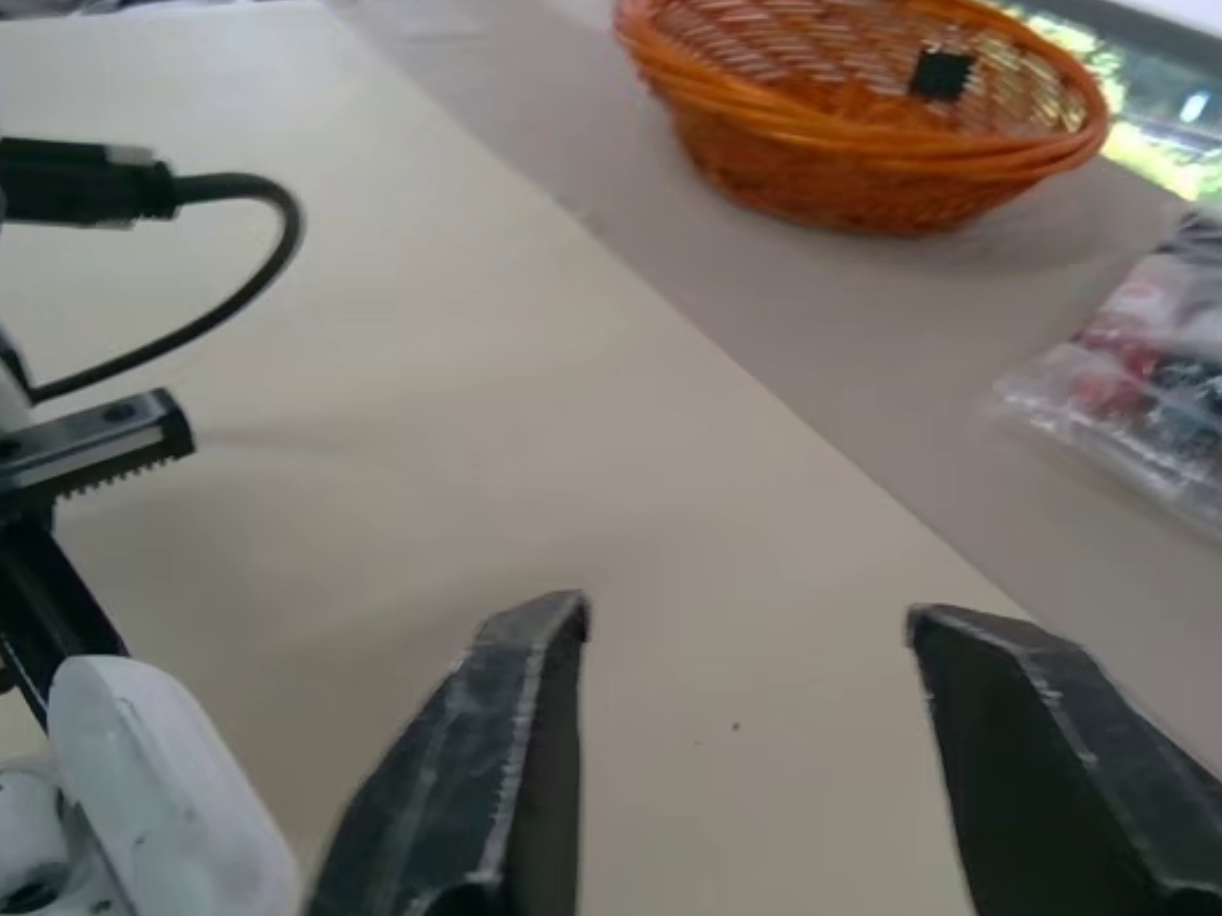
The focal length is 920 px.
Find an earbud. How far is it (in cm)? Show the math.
Position in the image: (5, 835)
Edge pixels: (8, 769), (8, 912)
Apparent size = 912 − 769 = 143 px
Physical size ≈ 1.7 cm
Distance from the camera = focal length × physical size / apparent size = 920 × 1.7 / 143 = 10.9 cm
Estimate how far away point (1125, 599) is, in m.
0.316
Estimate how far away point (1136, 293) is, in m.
0.399
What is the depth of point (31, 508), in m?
0.159
